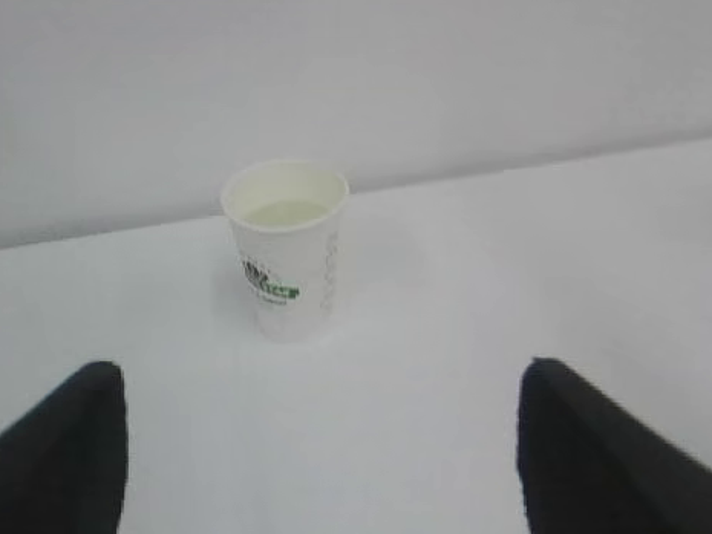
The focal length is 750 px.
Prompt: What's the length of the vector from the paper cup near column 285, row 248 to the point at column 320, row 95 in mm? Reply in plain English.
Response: ~220mm

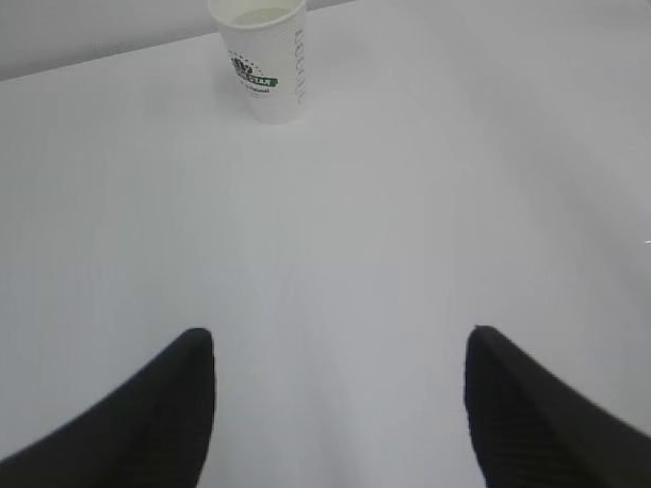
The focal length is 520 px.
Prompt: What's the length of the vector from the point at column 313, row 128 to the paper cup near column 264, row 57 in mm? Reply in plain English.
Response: ~87mm

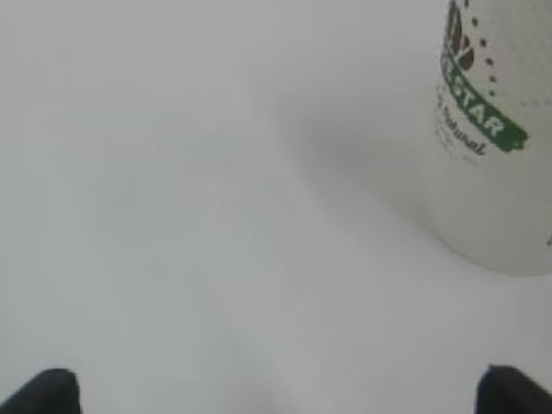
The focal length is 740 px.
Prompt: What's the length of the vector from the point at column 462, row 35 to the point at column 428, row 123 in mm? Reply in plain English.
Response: ~95mm

